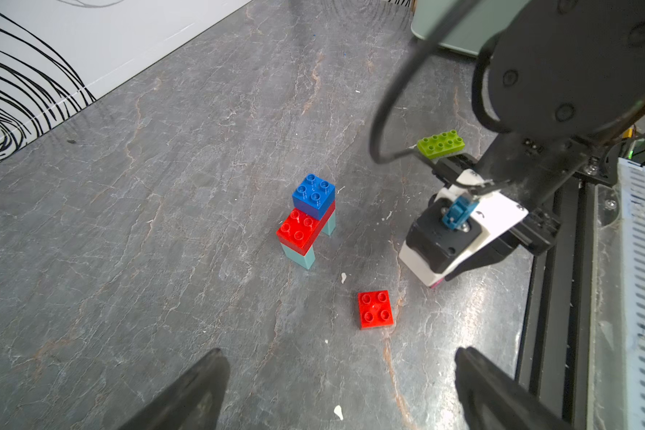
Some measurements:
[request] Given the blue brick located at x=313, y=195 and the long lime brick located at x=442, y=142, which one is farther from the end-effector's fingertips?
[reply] the long lime brick
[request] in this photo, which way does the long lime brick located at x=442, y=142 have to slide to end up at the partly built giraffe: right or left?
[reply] left
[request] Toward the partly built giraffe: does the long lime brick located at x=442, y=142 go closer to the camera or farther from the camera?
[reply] closer
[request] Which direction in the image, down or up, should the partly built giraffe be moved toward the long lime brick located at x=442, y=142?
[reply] up
